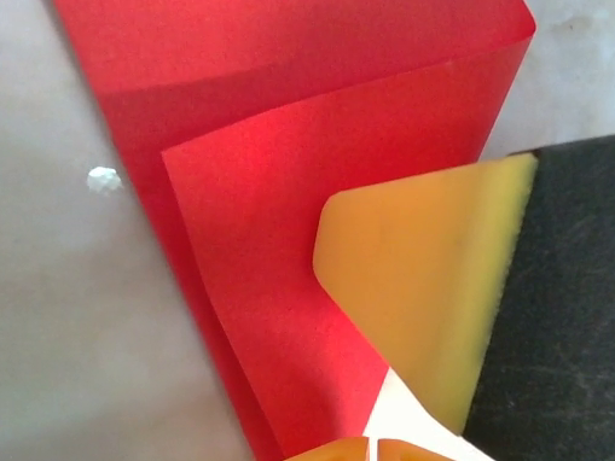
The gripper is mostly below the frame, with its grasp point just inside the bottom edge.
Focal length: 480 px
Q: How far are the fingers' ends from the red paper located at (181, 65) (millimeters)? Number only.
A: 78
